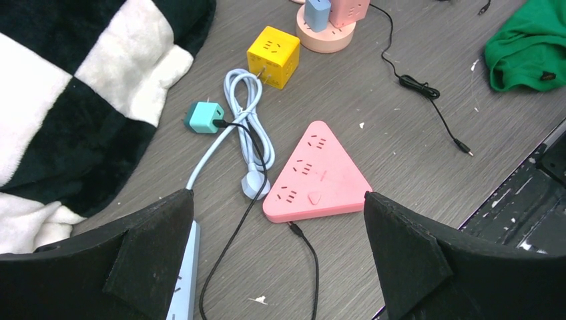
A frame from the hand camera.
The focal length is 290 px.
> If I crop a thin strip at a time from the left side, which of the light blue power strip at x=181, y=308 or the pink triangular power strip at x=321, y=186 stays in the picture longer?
the pink triangular power strip
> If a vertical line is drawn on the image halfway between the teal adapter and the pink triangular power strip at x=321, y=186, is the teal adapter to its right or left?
left
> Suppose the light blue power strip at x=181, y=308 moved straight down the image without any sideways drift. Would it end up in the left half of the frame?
yes
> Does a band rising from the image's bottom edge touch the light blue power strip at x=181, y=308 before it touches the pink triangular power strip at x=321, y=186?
yes
